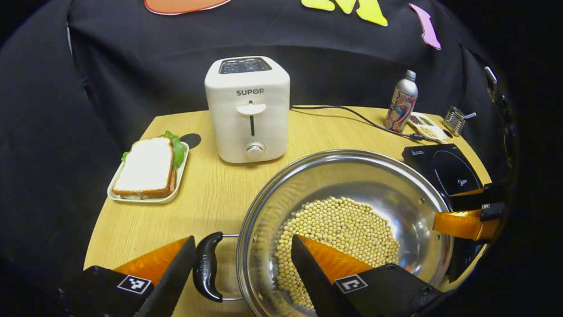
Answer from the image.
Distance of the plate at (179,176) from the lens?
25.1 cm

how far away is the steel pot at (402,191) from the camera in this shot
21.0 cm

Measure the surface at (213,186) to the white toaster at (249,107), straight line.
13.7 cm

